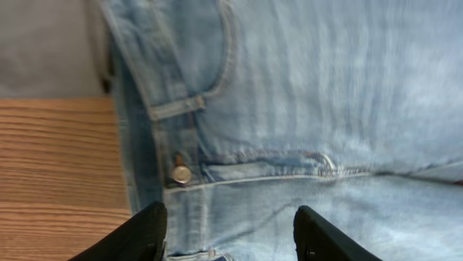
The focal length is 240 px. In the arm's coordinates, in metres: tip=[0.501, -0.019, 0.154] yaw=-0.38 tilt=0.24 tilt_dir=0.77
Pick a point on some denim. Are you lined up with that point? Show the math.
Denim: pixel (298, 93)
Spot straight below the gripper: (217, 126)
Offset right in the picture ≈ 0.088 m
Offset up in the picture ≈ 0.035 m
Picture right, in the arm's axes = (cos(yaw), sin(yaw)) = (cos(-0.38), sin(-0.38)) = (0.929, -0.371)
Picture up, in the arm's axes = (-sin(yaw), cos(yaw)) = (0.371, 0.929)
Move = offset right · picture right + offset up · picture up = 0.088 · (0.929, -0.371) + 0.035 · (0.371, 0.929) = (0.095, 0.000) m
Target = tip + move = (0.501, -0.019) + (0.095, 0.000) = (0.596, -0.019) m
Distance to move = √(0.095² + 0.000²) = 0.095 m
Lined up (within 0.02 m)? 0.095 ≥ 0.02, so no
